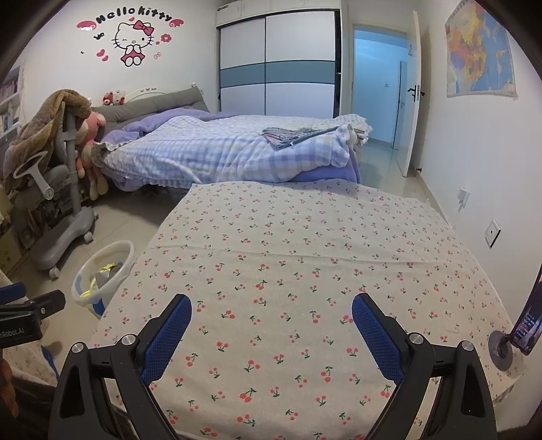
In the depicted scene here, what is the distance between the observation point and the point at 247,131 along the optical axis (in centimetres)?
70.4

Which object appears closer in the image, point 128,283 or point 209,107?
point 128,283

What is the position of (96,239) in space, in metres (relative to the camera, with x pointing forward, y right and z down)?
(0.892, -1.021, 0.005)

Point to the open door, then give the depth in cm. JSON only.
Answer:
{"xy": [411, 101], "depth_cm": 155.2}

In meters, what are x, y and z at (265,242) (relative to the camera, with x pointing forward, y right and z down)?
(0.374, -0.014, 0.008)

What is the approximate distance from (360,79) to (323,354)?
4.457 m

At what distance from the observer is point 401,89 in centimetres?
261.2

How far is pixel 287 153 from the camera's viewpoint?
52.8 cm

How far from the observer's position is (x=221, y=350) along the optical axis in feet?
0.691

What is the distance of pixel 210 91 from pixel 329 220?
2898mm

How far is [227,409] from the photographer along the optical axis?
0.150 metres

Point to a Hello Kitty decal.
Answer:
(132, 36)

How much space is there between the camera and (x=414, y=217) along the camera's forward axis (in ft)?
1.517

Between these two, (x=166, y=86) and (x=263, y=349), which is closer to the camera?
(x=263, y=349)

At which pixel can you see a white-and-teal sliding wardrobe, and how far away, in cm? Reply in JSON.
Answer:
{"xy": [277, 67], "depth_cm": 191.5}

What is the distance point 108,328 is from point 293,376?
0.266 metres

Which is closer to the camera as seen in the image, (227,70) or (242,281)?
(242,281)

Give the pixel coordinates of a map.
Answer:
(479, 54)

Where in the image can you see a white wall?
[450,143]

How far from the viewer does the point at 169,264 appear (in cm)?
32.5

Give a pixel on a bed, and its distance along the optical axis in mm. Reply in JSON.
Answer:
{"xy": [223, 152], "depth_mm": 675}

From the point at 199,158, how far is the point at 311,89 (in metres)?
2.006

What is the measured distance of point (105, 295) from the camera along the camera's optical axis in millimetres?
264
